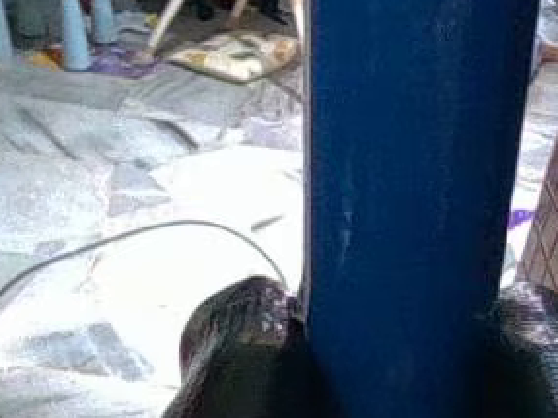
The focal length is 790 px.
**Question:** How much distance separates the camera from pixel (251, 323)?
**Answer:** I'd say 3.2 in.

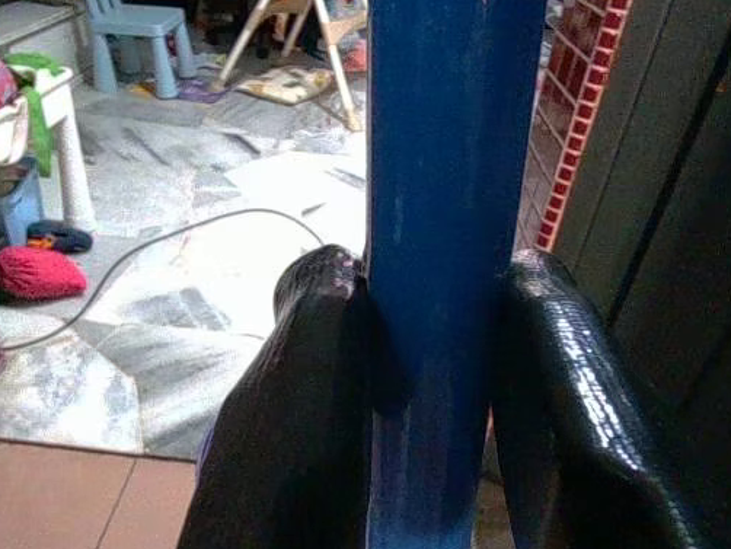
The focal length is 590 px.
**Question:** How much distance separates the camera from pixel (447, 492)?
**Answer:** I'd say 3.9 in.

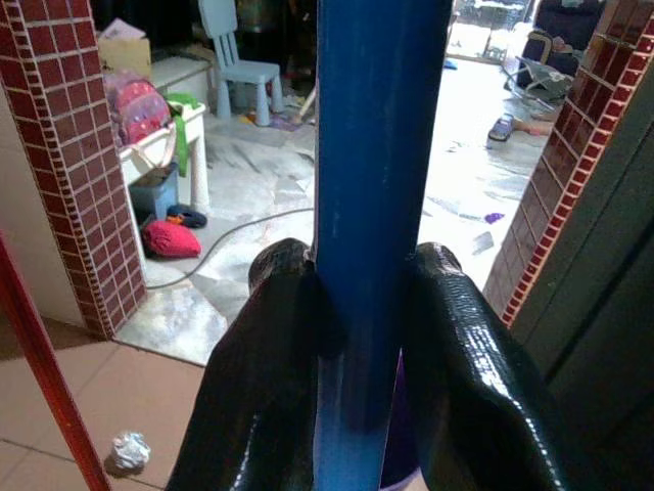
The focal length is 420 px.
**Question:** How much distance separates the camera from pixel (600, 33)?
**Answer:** I'd say 25.3 in.

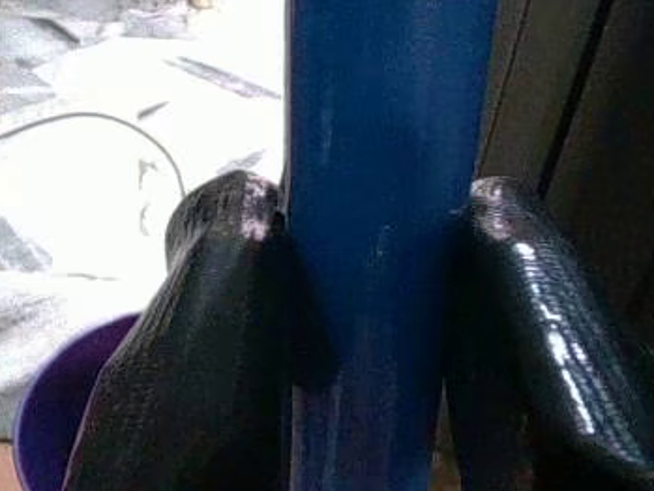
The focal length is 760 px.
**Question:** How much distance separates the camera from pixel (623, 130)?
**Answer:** I'd say 29.7 in.

